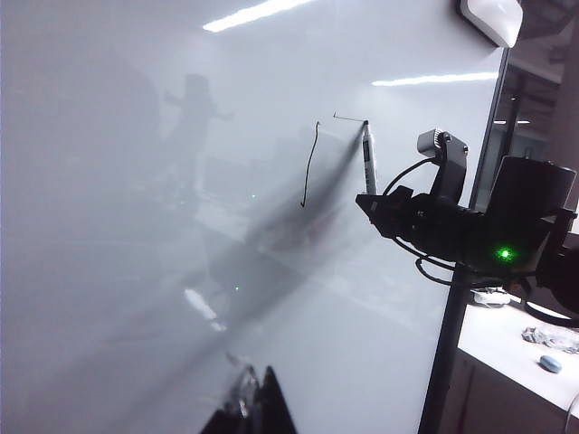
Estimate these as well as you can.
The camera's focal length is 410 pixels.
Tell me the distance from the camera to point x=237, y=325. Tell me briefly.
=> 47.7cm from the camera.
Am I right that point x=220, y=179 is closer to the camera than point x=388, y=320, or not? Reply YES or NO.
=> YES
checking depth order, point x=135, y=384 or point x=317, y=266 nearer the camera? Tell me briefly.
=> It's point x=135, y=384.
Roughly how far is point x=381, y=43 from point x=265, y=259 in the actual scene? Tell me briefly.
=> Around 29.6cm, point to point.
Less than 100cm from the camera: is that where point x=265, y=259 is? Reply YES or NO.
=> YES
what is distance of point x=381, y=43 to the camera
Tell me briefly.
=> 50.0cm.
